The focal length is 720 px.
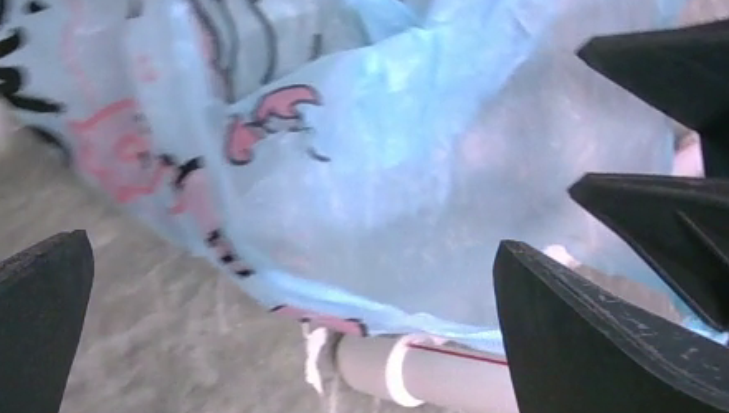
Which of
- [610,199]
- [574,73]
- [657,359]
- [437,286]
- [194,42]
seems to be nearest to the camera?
[657,359]

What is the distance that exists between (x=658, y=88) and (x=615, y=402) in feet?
0.90

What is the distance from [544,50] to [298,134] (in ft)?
0.48

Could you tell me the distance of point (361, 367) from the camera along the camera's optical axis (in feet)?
1.09

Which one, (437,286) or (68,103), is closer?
(68,103)

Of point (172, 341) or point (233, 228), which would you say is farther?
point (172, 341)

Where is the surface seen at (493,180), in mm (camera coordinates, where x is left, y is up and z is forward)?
(-69, 14, 390)

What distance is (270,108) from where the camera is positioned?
10.28 inches

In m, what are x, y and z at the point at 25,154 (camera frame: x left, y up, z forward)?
(0.130, 0.020, 0.265)

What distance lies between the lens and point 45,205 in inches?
10.63

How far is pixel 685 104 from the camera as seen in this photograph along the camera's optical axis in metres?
0.34

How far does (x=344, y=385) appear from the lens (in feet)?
1.19

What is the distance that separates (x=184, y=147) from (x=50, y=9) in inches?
2.55

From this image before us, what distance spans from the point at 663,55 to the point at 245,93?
0.19 meters

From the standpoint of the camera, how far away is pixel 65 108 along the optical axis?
22.4 cm

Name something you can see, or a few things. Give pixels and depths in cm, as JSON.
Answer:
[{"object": "bag", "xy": [366, 65], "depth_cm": 29.8}]

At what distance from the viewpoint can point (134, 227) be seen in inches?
11.56

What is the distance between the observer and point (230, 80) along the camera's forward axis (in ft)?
1.04
